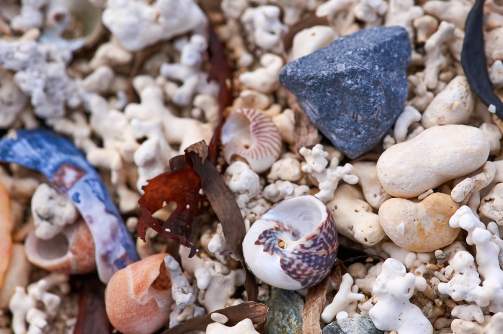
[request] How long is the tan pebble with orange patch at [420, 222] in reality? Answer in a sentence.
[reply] The estimated length of the tan pebble with orange patch at [420, 222] is 1.1 cm.
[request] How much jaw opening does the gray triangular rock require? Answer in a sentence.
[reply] Width-wise, the gray triangular rock comes in at 2.0 cm.
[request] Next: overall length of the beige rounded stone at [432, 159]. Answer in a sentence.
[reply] At its longest, the beige rounded stone at [432, 159] measures roughly 1.7 cm.
